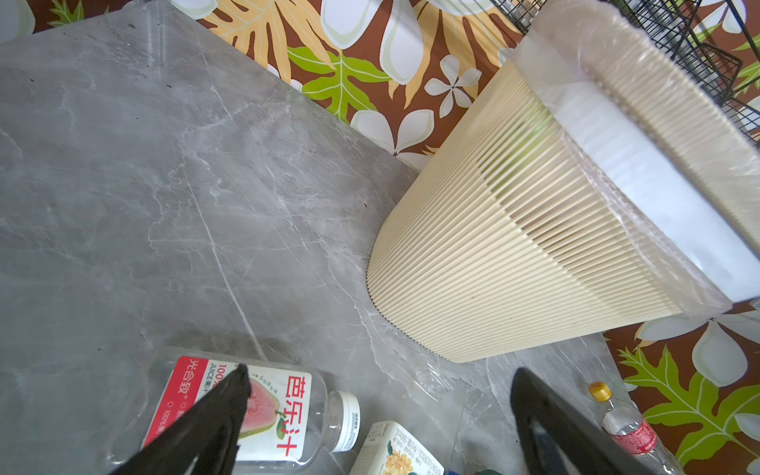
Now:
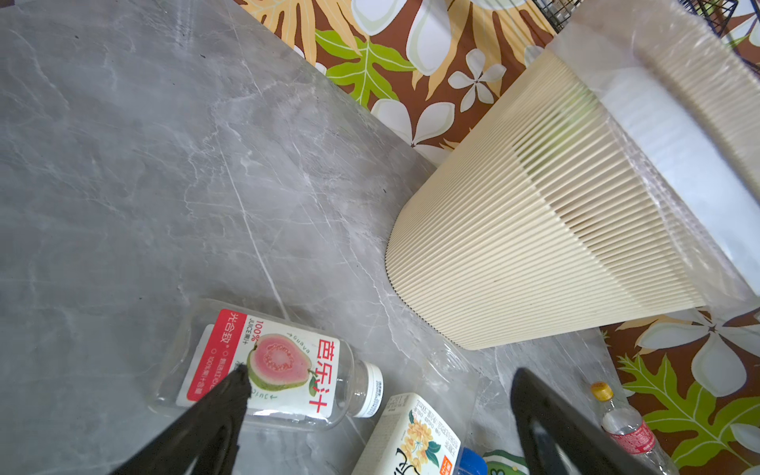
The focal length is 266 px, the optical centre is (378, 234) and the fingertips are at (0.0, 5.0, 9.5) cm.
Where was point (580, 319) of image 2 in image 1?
[562, 330]
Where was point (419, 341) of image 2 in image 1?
[404, 359]
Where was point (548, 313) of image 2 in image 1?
[529, 326]
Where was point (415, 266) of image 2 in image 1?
[394, 284]
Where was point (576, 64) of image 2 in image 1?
[531, 77]
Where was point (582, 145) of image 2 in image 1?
[542, 161]
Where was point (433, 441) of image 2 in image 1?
[413, 471]
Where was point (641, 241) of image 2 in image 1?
[611, 254]
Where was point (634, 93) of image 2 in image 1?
[586, 108]
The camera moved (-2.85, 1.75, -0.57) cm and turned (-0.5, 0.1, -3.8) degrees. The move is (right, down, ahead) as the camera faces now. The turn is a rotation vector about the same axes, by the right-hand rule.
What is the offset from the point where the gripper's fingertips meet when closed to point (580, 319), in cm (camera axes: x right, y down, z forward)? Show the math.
Match in image 1: (562, 330)
Lens distortion: small
Corrected for the turn = (562, 330) rotated by (0.5, -0.1, 3.8) degrees = (554, 339)
Disparity in x = 554 - 580 = -26 px
Pixels from centre = 554 - 378 = 176 px
Depth = (focal length × move right - pixels from centre × move ahead) / disparity = (266 × (-2.85) - 176 × (-0.57)) / (-26) = (-758.1 - (-100.32)) / (-26) = -657.78 / (-26) = 25.3 cm
Right of the camera ≈ 19.3 cm
Down from the camera ≈ 7.6 cm
Offset = (right, down, depth) - fingertips = (19.3, 7.6, 25.3) - (0.0, 5.0, 9.5) = (19.3, 2.6, 15.8) cm
Between the fingers? no
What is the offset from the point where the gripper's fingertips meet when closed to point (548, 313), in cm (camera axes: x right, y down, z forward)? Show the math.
Match in image 1: (529, 326)
Lens distortion: small
Corrected for the turn = (529, 326) rotated by (0.5, -0.1, 3.8) degrees = (522, 333)
Disparity in x = 522 - 548 = -26 px
Pixels from centre = 522 - 378 = 144 px
Depth = (focal length × move right - pixels from centre × move ahead) / disparity = (266 × (-2.85) - 144 × (-0.57)) / (-26) = (-758.1 - (-82.08)) / (-26) = -676.02 / (-26) = 26.0 cm
Right of the camera ≈ 16.6 cm
Down from the camera ≈ 7.2 cm
Offset = (right, down, depth) - fingertips = (16.6, 7.2, 26.0) - (0.0, 5.0, 9.5) = (16.6, 2.2, 16.5) cm
Between the fingers? no
